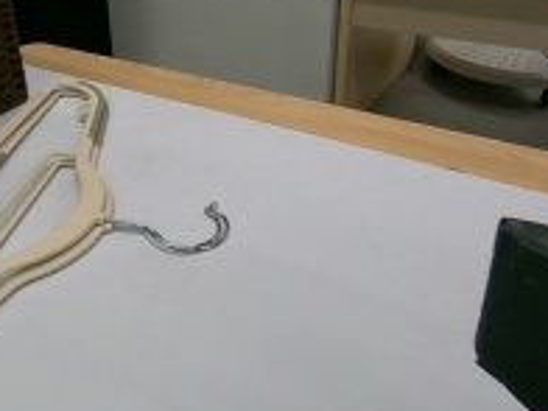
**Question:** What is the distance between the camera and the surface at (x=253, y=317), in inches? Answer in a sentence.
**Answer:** Measured from the camera, the surface at (x=253, y=317) is 13.3 inches away.

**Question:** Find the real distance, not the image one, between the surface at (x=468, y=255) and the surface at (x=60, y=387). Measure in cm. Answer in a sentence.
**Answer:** The Euclidean distance from the surface at (x=468, y=255) to the surface at (x=60, y=387) measures 24.5 centimetres.

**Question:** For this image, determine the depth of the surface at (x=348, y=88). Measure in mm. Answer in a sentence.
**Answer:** The distance between the lens and the surface at (x=348, y=88) is 1698 millimetres.

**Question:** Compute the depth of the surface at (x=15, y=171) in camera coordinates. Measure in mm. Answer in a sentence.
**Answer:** Seen from the camera, the surface at (x=15, y=171) lies at a depth of 453 millimetres.

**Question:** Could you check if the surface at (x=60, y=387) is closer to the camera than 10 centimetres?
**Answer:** No

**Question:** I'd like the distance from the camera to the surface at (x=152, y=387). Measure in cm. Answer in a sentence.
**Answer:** From the lens, the surface at (x=152, y=387) is about 29.4 centimetres away.

